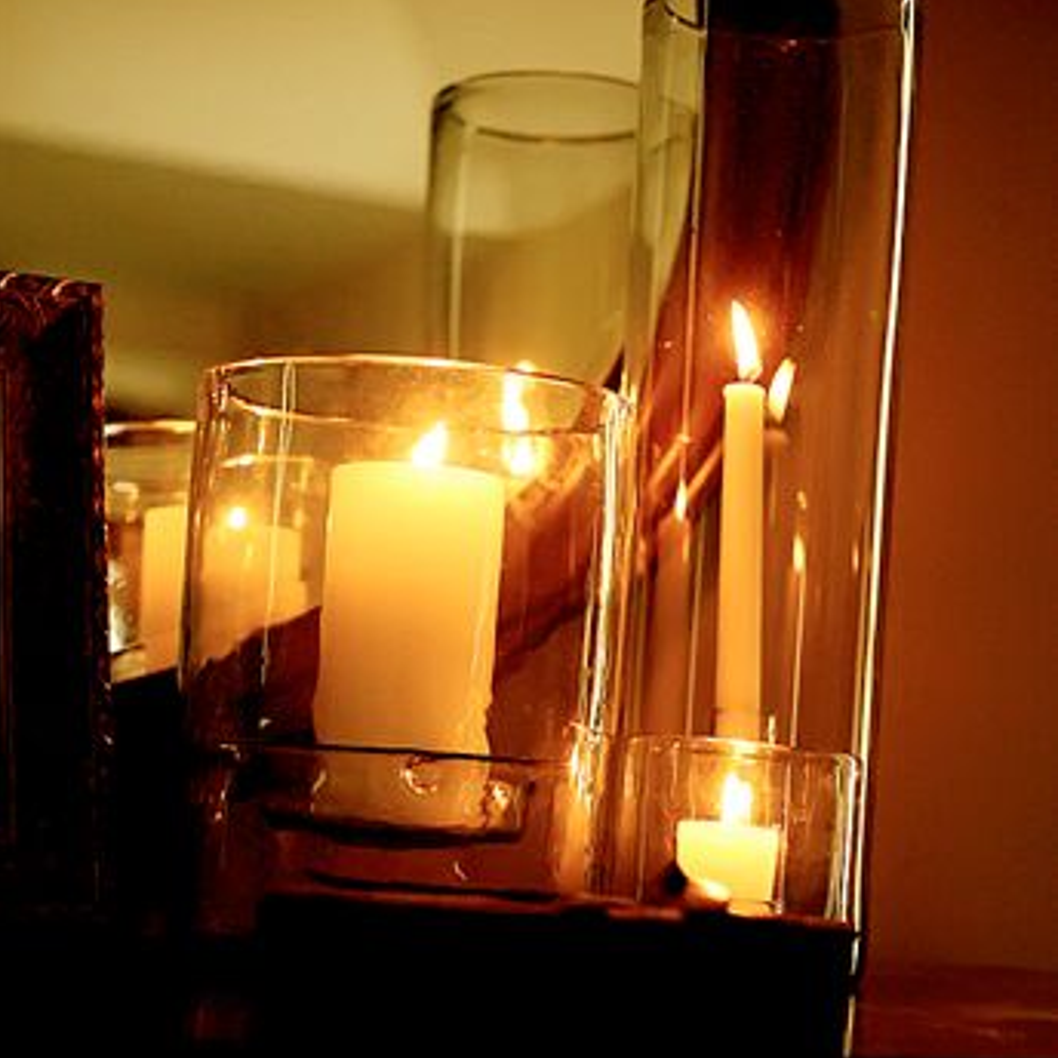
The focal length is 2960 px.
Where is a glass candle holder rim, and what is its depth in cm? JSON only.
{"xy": [416, 361], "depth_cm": 104.1}
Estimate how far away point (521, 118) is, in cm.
124.8
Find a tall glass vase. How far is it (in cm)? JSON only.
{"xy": [758, 429], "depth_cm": 106.2}
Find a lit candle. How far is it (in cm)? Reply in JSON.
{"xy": [742, 542], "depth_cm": 104.8}
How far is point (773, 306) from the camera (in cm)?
113.5
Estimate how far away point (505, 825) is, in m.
0.961
